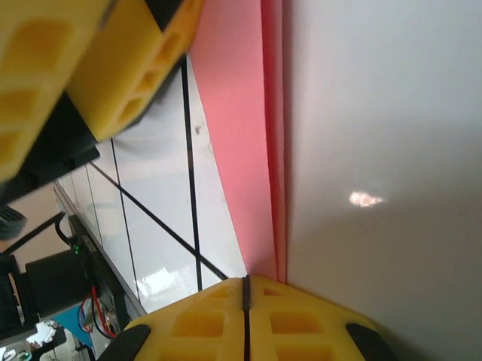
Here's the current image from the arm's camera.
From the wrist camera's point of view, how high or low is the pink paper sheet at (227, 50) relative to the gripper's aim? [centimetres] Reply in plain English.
Should be 6.9 cm up.
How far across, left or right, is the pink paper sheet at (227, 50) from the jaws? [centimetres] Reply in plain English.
Probably 0.6 cm to the left.
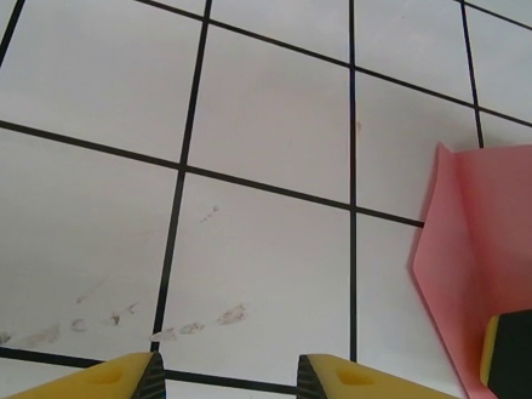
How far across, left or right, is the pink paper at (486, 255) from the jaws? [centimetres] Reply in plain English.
Probably 15.7 cm to the right.
